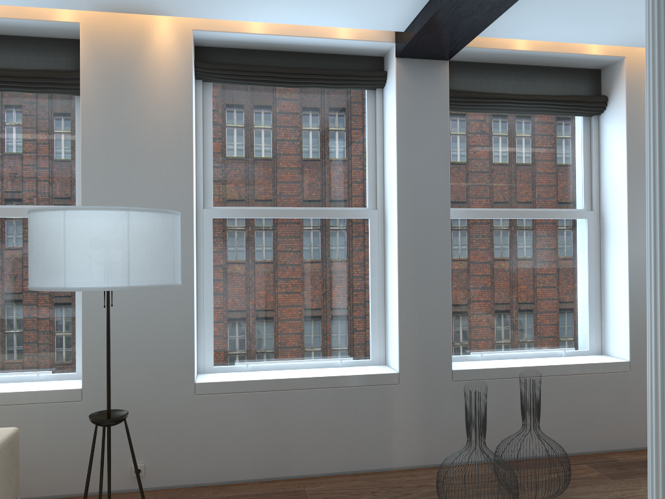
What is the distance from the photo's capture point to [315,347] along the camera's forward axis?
4.27 meters

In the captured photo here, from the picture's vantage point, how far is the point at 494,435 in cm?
417

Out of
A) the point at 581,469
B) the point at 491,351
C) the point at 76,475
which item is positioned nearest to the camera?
the point at 76,475

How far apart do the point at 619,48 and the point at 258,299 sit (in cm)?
333

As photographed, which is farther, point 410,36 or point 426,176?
point 426,176

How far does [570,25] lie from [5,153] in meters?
3.88

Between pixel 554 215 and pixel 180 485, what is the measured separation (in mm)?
3434

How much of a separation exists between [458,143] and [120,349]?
9.53 feet

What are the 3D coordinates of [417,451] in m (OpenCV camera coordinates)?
(0.60, 1.42, 4.06)

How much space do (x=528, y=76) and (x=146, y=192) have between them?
3.05 m

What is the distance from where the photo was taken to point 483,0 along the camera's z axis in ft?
10.4

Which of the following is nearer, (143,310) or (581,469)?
(143,310)

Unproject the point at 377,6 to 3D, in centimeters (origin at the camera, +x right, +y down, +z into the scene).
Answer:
(27, -146, 346)

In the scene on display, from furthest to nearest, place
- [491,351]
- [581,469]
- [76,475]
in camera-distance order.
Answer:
[491,351] → [581,469] → [76,475]

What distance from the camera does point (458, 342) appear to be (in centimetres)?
448

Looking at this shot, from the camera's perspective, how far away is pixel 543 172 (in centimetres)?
467

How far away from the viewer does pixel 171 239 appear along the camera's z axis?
2759mm

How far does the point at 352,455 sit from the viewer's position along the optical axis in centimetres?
397

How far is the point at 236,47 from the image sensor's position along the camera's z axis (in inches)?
162

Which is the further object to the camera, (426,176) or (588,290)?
(588,290)

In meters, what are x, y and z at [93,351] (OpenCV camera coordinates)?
(-1.52, 0.65, 3.66)

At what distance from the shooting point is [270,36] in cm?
392

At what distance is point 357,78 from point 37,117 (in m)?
2.25
